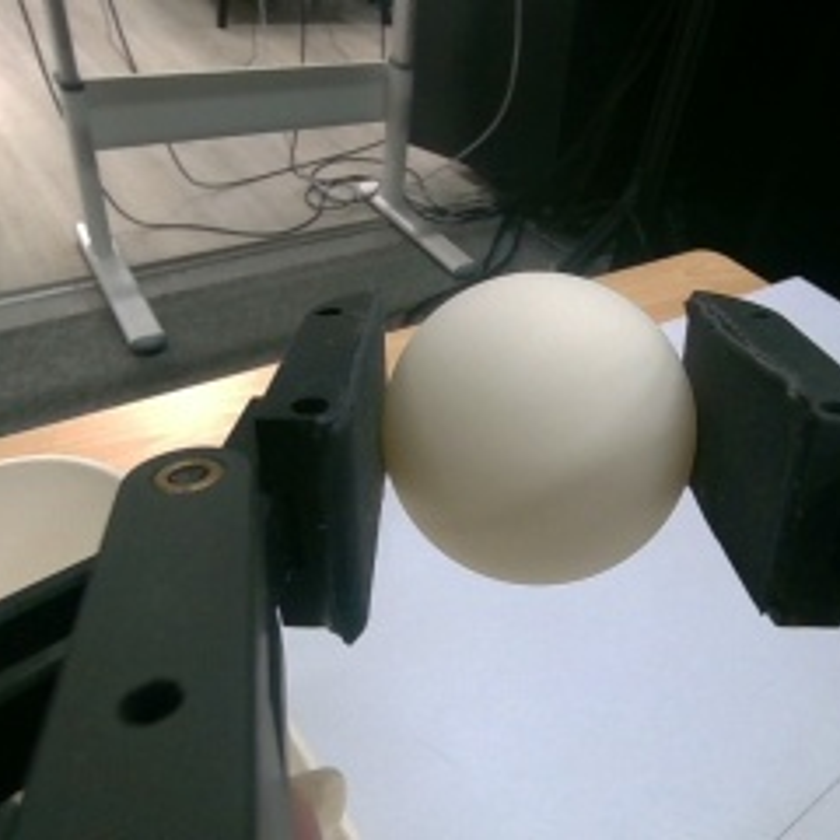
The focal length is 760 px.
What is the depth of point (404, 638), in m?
0.35
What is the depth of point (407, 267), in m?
1.98
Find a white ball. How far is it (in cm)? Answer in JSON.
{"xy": [540, 432], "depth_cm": 9.9}
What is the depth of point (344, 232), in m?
2.07
